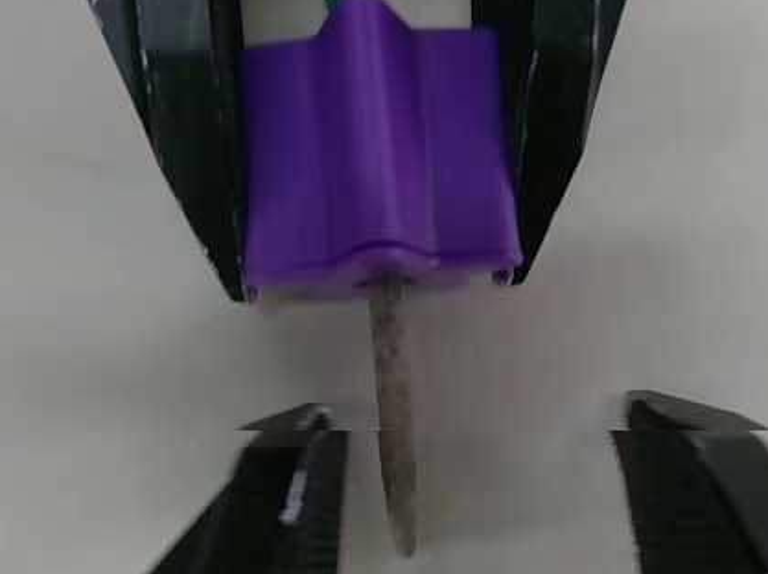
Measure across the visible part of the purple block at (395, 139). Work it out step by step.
Physical size ≈ 2.8 cm
Edges: (248, 151), (501, 131)
Apparent size = √((501 − 248)² + (151 − 131)²) = 254 px
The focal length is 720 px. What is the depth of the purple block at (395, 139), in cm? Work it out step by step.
Depth = focal length × physical size / apparent size = 720 × 2.8 / 254 = 7.9 cm
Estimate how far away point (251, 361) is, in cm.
10.1
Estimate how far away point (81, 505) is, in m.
0.099
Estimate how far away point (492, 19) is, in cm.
8.4
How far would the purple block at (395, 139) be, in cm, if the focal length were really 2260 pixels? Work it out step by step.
Depth = focal length × physical size / apparent size = 2260 × 2.8 / 254 = 24.9 cm
